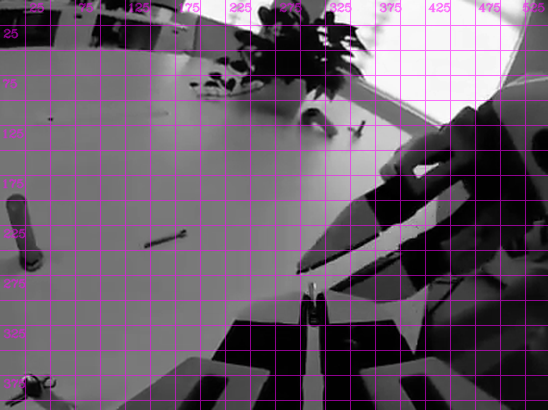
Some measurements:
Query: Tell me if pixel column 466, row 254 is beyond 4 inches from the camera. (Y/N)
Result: Y
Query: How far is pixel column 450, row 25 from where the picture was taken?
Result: approximately 64.6 inches
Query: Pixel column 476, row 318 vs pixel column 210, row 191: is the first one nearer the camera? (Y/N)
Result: Y
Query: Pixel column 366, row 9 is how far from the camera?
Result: approximately 78.8 inches
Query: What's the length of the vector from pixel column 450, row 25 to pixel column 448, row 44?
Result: approximately 7.0 inches
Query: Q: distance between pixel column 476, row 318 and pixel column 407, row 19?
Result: approximately 99.1 inches
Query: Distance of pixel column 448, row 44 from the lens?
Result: approximately 67.3 inches
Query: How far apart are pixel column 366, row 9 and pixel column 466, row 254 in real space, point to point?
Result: approximately 105.8 inches
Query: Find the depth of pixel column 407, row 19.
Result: approximately 72.0 inches
